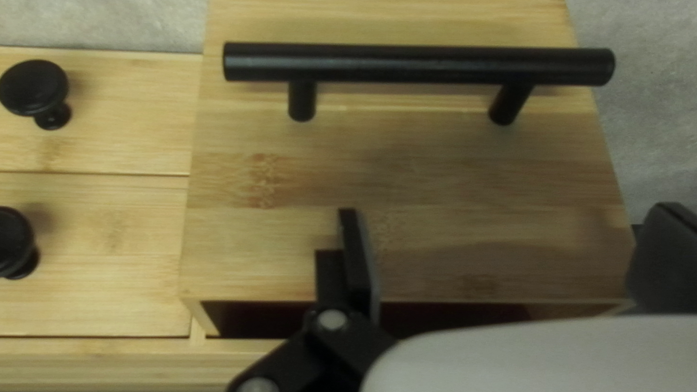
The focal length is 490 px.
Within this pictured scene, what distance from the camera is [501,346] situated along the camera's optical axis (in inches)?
3.15

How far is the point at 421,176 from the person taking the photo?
180 mm

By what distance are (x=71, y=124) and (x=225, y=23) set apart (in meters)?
0.099

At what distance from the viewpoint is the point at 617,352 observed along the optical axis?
78 millimetres

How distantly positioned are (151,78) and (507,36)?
0.172m

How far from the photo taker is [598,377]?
0.243 ft

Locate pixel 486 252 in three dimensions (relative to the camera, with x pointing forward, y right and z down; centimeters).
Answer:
(17.0, 4.7, 1.9)

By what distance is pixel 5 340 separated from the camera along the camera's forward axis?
186 mm

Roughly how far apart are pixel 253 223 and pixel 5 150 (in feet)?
0.472

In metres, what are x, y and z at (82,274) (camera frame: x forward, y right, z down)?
(0.198, -0.111, 0.033)

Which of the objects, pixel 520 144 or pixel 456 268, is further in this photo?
pixel 520 144

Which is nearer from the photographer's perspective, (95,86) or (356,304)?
(356,304)

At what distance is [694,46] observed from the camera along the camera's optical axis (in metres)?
0.287

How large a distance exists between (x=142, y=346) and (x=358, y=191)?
107 millimetres

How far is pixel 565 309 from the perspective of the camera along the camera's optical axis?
17.3 cm

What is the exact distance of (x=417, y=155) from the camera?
0.184 meters

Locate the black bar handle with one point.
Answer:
[417, 63]

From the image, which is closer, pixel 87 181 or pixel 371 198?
pixel 371 198
